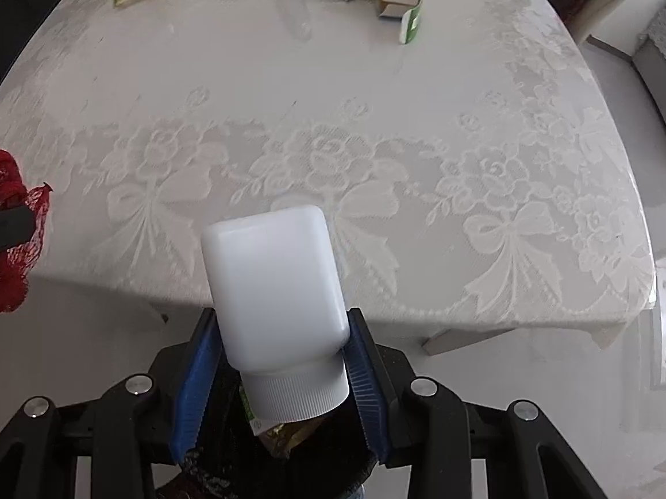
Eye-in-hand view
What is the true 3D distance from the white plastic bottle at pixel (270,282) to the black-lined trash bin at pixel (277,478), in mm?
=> 495 millimeters
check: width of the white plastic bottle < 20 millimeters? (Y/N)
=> N
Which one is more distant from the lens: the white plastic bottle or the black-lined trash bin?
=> the black-lined trash bin
